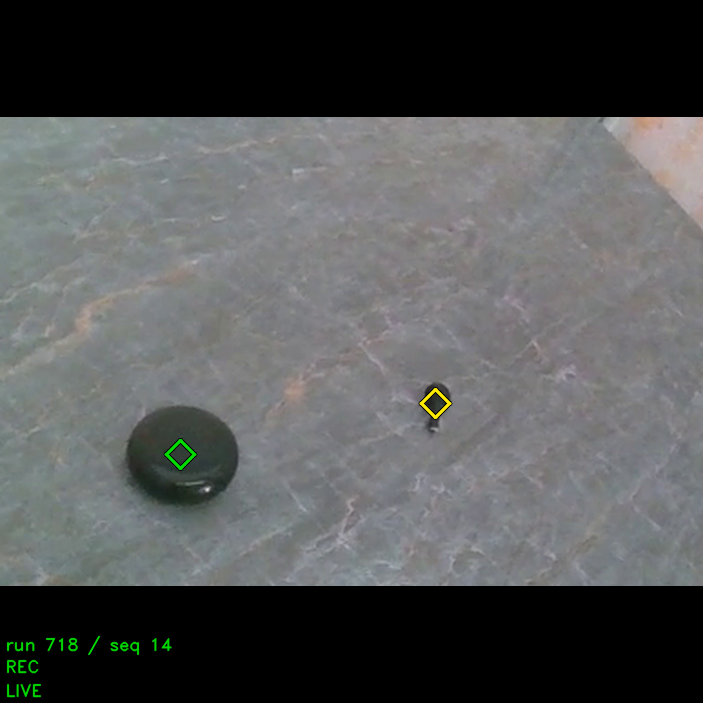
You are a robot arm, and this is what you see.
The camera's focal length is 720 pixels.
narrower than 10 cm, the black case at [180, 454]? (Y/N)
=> Y.
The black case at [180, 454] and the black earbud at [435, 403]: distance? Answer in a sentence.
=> I'd say 15.7 cm.
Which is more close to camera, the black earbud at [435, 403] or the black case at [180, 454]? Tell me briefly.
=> The black case.
